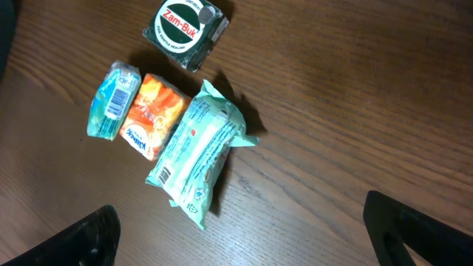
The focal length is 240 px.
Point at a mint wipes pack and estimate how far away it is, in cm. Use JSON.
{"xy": [211, 130], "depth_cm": 21.0}
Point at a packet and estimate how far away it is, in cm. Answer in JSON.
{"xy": [160, 104], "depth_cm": 22.9}
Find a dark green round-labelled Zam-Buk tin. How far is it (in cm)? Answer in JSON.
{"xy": [188, 24], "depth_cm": 22.7}
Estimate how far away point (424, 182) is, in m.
0.186
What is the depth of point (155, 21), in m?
0.237
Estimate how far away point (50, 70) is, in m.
0.324
